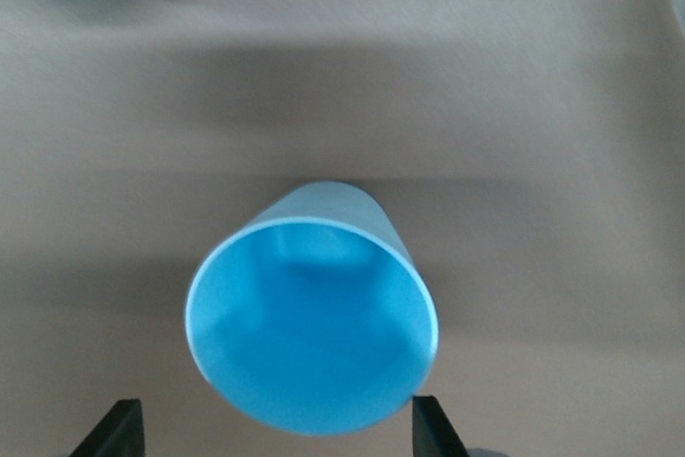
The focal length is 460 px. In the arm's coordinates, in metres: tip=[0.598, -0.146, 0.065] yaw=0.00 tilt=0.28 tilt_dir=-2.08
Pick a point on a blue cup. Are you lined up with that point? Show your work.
Blue cup: pixel (312, 322)
Spot straight below the gripper: (279, 403)
Error right in the image ≈ 0.008 m
Error up in the image ≈ 0.009 m
Image right, in the arm's axes = (cos(yaw), sin(yaw)) = (cos(0.00), sin(0.00)) = (1.000, 0.000)
Image up, in the arm's axes = (-sin(yaw), cos(yaw)) = (0.000, 1.000)
Move = error right × image right + error up × image up = 0.008 × (1.000, 0.000) + 0.009 × (0.000, 1.000) = (0.008, 0.009) m
Target = tip + move = (0.598, -0.146) + (0.008, 0.009) = (0.606, -0.137) m
Distance to move = √(0.008² + 0.009²) = 0.012 m
Lined up (within 0.02 m)? 0.012 < 0.02, so yes
